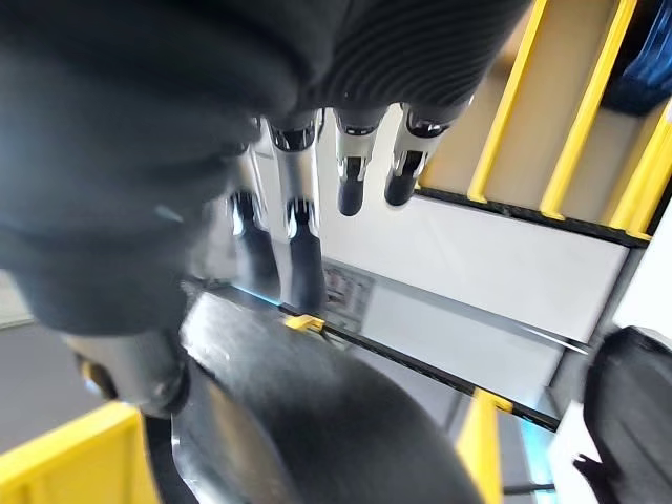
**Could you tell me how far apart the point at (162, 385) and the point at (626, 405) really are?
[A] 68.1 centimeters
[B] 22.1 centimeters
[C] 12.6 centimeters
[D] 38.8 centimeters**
D

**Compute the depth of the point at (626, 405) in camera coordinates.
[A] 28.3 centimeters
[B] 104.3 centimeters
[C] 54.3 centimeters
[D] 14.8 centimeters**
A

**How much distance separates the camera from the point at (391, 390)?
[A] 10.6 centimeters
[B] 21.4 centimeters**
A

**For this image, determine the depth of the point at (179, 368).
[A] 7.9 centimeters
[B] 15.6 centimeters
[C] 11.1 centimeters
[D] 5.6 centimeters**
A

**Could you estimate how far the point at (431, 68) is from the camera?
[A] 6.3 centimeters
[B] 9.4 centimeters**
A

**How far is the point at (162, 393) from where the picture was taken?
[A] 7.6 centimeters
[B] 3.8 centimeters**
A

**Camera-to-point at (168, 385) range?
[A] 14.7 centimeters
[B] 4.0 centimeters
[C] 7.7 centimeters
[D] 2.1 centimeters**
C

